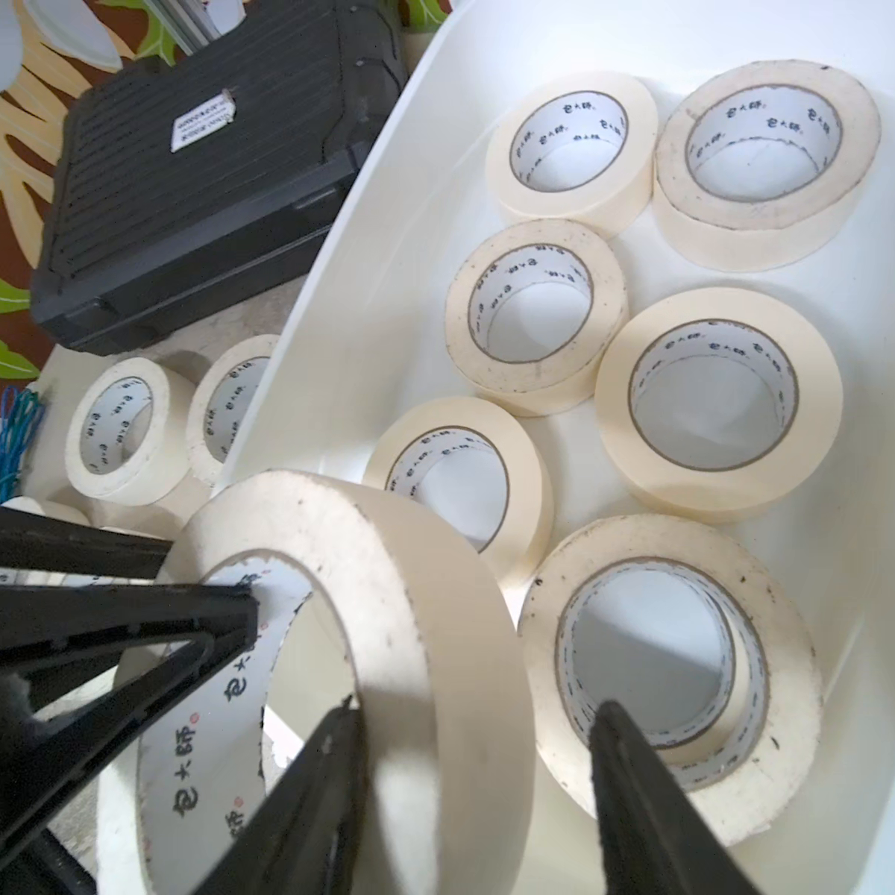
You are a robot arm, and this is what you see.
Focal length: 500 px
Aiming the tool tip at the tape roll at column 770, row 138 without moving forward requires 193 mm right and 110 mm up.
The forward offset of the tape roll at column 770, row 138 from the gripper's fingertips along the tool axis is 318 mm.
